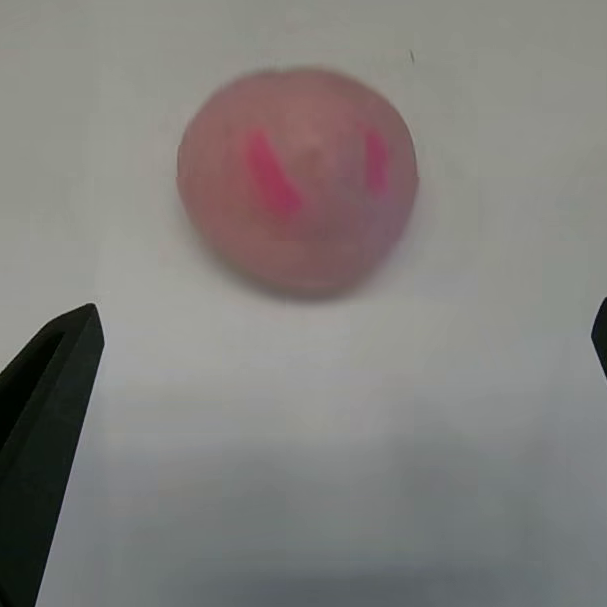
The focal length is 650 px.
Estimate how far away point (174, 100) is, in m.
0.204
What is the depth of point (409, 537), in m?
0.194
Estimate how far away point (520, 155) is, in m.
0.212
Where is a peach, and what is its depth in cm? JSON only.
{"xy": [297, 180], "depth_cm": 15.7}
